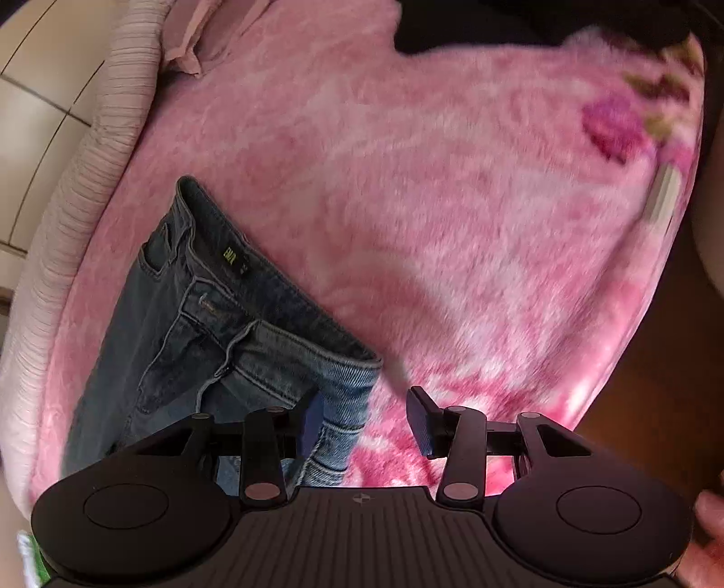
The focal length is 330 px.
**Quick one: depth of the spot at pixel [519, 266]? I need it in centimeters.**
17.3 cm

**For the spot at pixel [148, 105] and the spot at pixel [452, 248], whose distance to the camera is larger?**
The spot at pixel [148, 105]

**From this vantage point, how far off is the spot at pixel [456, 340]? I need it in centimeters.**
18.0 cm

